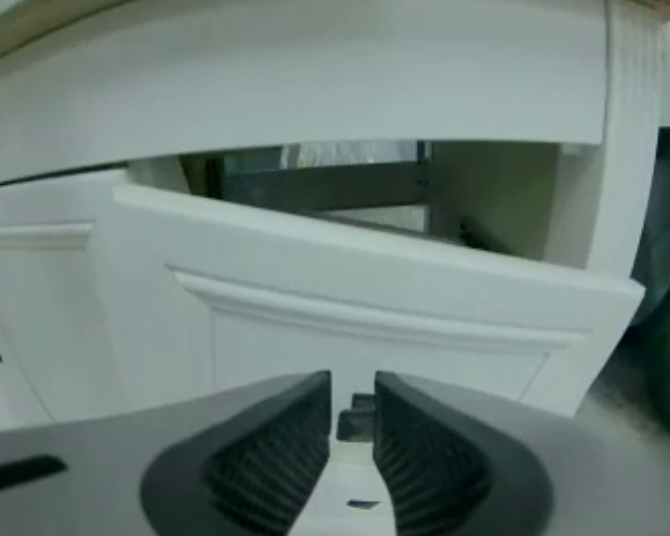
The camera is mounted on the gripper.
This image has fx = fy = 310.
how far away is the spot at pixel <328, 41> from the spot at pixel <603, 215>
Measure in centimetres.
19.3 centimetres.
Of the spot at pixel <556, 192> and the spot at pixel <241, 58>, which is a longer way from the camera?
The spot at pixel <556, 192>.
How far is it from the spot at pixel <64, 231> over to the spot at pixel <96, 109>, in centimetres?
9.4 centimetres.
When you look at this photo, can you tell me which of the two, the spot at pixel <64, 231> or the spot at pixel <96, 109>, is positioned farther away from the camera that took it?
The spot at pixel <64, 231>.
Camera-to-spot at pixel <328, 41> range, in centimetres?
12.6 centimetres.
depth from camera for the spot at pixel <603, 215>
Measure in centimetres.
15.3 centimetres.
Along the viewing direction, how far away is the spot at pixel <587, 139>, in centimetres?
13.6 centimetres.
